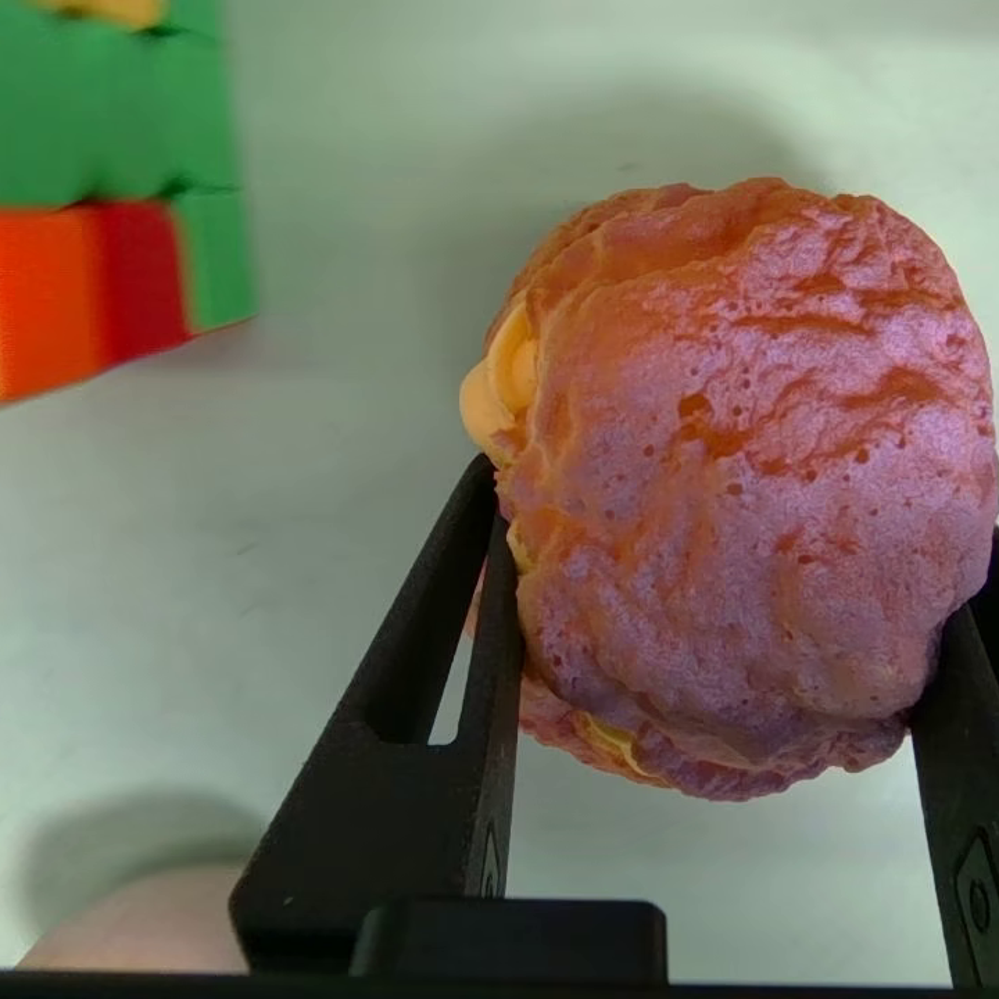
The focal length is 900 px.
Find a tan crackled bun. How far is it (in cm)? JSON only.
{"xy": [729, 386], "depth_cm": 8.9}
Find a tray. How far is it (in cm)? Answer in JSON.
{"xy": [63, 584], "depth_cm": 15.2}
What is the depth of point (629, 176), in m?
0.131
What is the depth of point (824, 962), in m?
0.171
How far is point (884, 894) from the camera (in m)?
0.167
